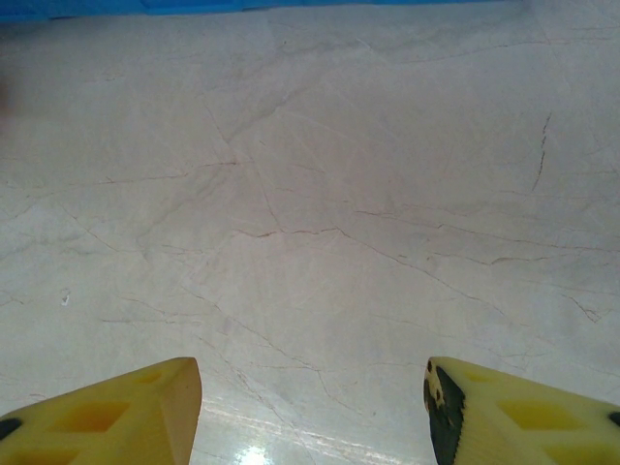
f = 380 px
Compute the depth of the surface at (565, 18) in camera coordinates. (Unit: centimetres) 21.7 centimetres or so.
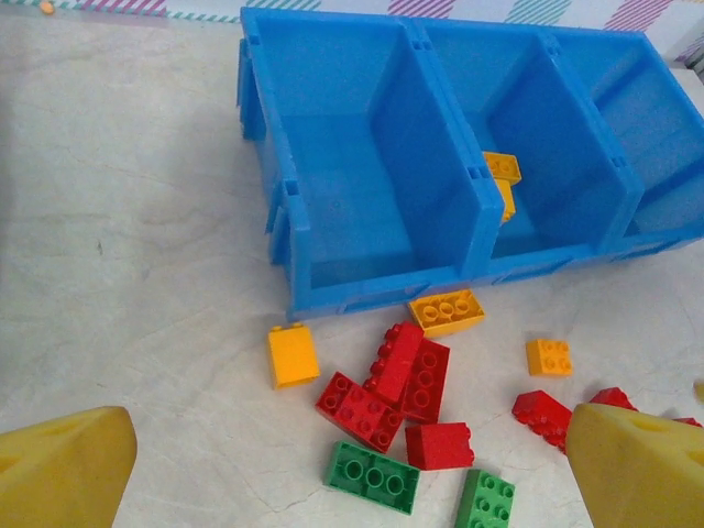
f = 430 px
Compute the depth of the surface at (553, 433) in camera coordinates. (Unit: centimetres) 35.9 centimetres or so.
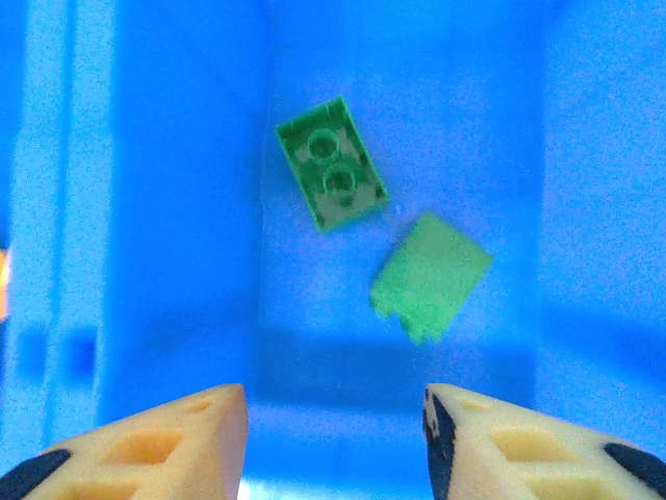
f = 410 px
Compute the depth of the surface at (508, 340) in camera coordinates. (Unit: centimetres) 18.0 centimetres or so.
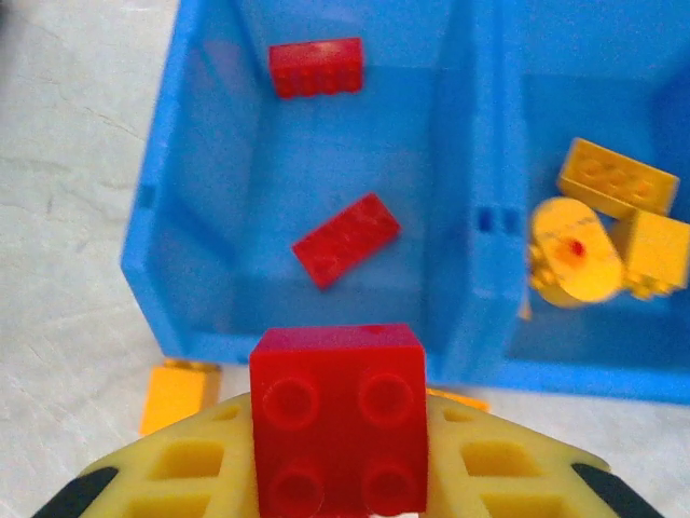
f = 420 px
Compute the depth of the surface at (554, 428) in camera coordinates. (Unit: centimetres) 25.2 centimetres or so.
